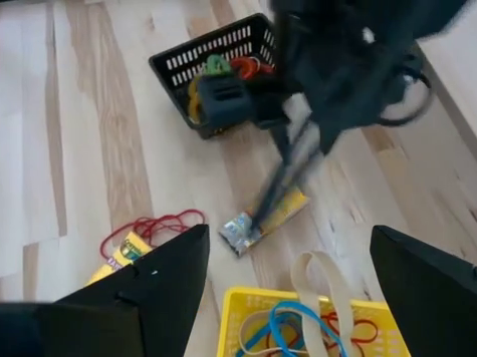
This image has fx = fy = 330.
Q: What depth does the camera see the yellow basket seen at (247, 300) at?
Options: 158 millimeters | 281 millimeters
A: 281 millimeters
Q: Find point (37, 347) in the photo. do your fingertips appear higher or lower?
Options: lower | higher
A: higher
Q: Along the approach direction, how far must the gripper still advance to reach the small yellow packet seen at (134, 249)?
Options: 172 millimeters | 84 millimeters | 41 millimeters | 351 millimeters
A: 172 millimeters
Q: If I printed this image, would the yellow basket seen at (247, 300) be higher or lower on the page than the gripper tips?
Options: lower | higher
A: lower
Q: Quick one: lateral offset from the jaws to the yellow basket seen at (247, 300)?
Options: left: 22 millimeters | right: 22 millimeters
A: left: 22 millimeters
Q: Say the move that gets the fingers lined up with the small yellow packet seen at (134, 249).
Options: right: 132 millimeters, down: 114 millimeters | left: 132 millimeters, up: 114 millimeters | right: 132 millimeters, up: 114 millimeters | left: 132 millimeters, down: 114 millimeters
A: left: 132 millimeters, down: 114 millimeters
